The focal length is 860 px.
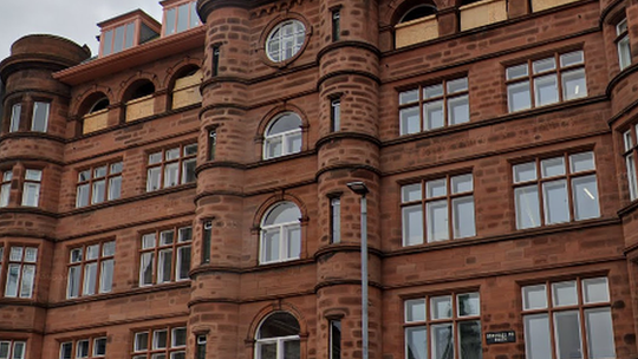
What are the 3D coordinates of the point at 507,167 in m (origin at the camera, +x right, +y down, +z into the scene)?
(5.53, -0.36, 25.15)

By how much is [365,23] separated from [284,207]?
674 centimetres

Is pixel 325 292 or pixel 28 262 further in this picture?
pixel 28 262

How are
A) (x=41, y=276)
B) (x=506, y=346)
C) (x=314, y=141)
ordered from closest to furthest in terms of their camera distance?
(x=506, y=346)
(x=314, y=141)
(x=41, y=276)

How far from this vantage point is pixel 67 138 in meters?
36.5

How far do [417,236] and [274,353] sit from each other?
5909 mm

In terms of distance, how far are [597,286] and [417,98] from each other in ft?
28.2

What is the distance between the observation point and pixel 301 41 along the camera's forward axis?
3071cm

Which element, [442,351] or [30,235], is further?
[30,235]

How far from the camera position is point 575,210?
23789 mm

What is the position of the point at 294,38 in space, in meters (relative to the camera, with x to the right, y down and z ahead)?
(-0.85, -5.03, 30.99)

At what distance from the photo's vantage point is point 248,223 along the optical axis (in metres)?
29.1

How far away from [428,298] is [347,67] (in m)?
8.01

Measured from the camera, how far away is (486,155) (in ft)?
83.9

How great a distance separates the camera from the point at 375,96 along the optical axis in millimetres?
28115

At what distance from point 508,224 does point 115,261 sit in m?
15.6

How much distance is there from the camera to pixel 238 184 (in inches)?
1165

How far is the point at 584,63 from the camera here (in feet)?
82.1

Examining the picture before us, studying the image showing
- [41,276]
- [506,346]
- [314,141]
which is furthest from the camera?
[41,276]

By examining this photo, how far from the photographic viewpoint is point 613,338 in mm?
21937

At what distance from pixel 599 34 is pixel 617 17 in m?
0.97

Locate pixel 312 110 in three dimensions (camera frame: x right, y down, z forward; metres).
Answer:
(-0.21, -2.34, 29.36)

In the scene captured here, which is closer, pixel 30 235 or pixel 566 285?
pixel 566 285
